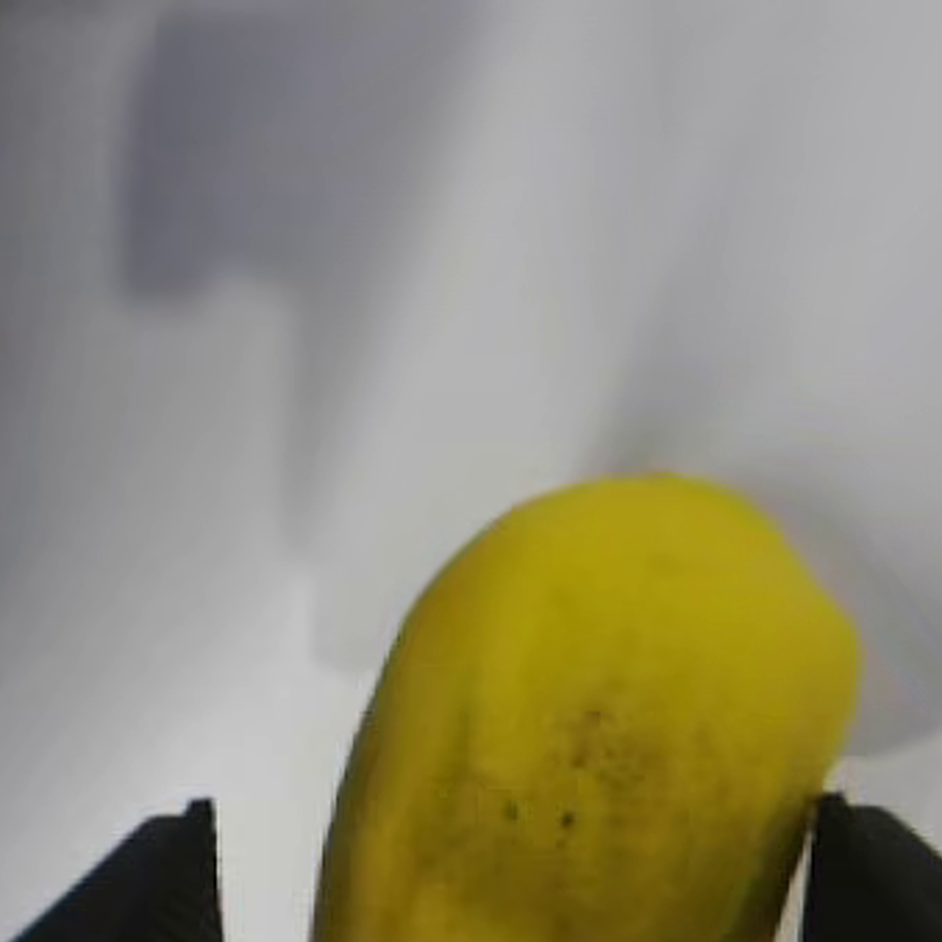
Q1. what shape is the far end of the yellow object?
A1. blunt and rounded

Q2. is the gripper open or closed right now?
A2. It's open, with the two black jaws well apart.

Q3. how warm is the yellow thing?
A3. Can't tell its temperature from a photo.

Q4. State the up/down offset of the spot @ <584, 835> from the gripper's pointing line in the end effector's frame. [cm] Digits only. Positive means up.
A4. 0.9

